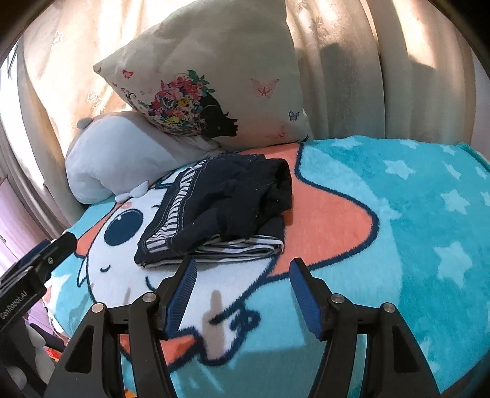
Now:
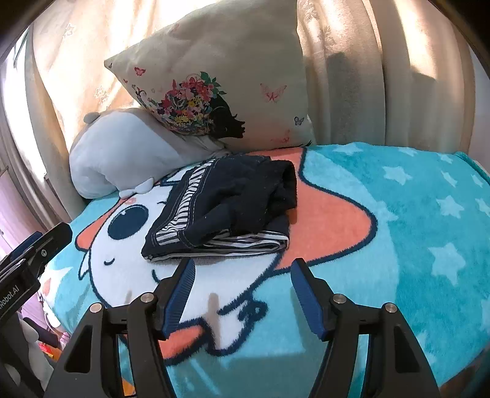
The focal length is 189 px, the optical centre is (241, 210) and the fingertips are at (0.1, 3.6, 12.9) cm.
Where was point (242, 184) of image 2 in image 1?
[233, 186]
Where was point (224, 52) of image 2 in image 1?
[212, 48]
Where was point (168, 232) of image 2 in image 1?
[157, 240]
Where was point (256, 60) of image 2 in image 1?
[245, 55]
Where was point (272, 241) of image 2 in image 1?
[265, 246]
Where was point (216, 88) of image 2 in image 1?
[205, 86]
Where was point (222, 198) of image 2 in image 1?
[212, 201]
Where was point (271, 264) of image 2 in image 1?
[265, 270]
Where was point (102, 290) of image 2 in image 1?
[99, 298]
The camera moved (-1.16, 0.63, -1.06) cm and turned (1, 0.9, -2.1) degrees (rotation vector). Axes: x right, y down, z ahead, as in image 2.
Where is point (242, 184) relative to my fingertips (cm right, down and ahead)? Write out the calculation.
Match in image 1: (233, 186)
Lens distortion: small
Without the rotation = (233, 186) rotated by (-1, -0.9, 2.1) degrees = (231, 189)
Parallax in x = 231 - 242 = -11 px
Pixels from centre = 231 - 241 = -10 px
Depth = (focal length * move right - pixels from centre * move ahead) / parallax = (189 * (-1.16) - (-10) * (-1.06)) / (-11) = (-219.24 - 10.6) / (-11) = -229.84 / (-11) = 20.9 cm
Right of the camera = (x - centre x) * depth / focal length = (242 - 241) * 20.9 / 189 = 0.1 cm
Down from the camera = (y - centre y) * depth / focal length = (184 - 210) * 20.9 / 189 = -2.9 cm
From the fingertips = (right, down, depth) - fingertips = (0.1, -2.9, 20.9) - (0.1, 3.6, 12.9) = (0.0, -6.5, 8.0) cm
Is that point where the fingertips would close? no
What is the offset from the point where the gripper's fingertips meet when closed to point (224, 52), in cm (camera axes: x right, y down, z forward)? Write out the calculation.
Match in image 1: (212, 48)
Lens distortion: too large to triangulate
Depth: about 19.4 cm
Right of the camera: about -2.5 cm
Down from the camera: about -22.3 cm
From the fingertips = (right, down, depth) - fingertips = (-2.5, -22.3, 19.4) - (0.1, 3.6, 12.9) = (-2.6, -25.9, 6.5) cm
Is that point where the fingertips would close? no
